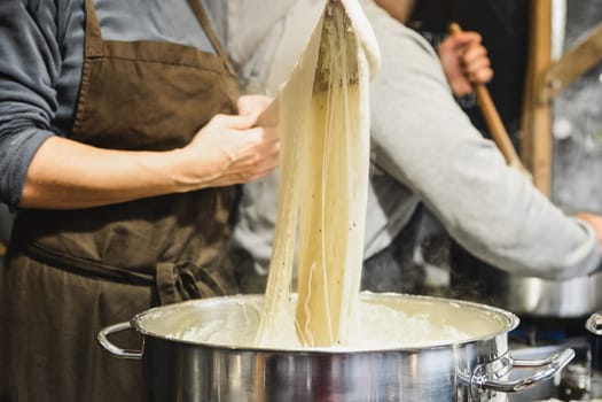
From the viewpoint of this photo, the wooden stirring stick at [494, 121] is 6.3 feet away.
